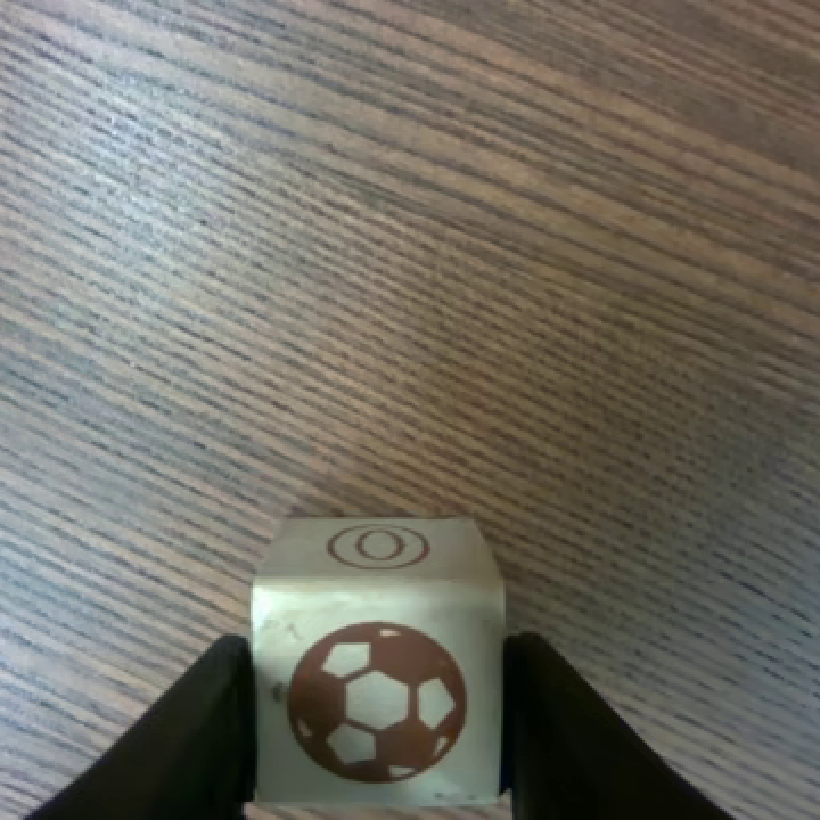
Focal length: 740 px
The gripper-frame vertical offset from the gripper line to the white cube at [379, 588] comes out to 1.6 cm up.
